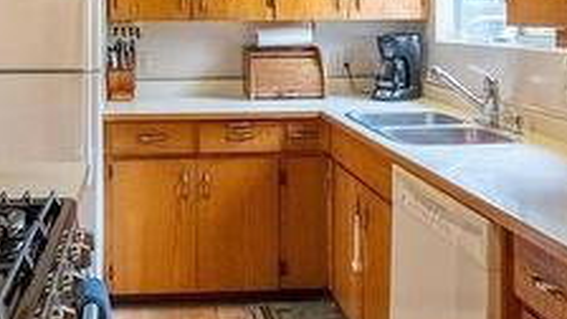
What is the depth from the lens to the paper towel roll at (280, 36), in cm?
450.8
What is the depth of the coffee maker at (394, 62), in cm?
427.3
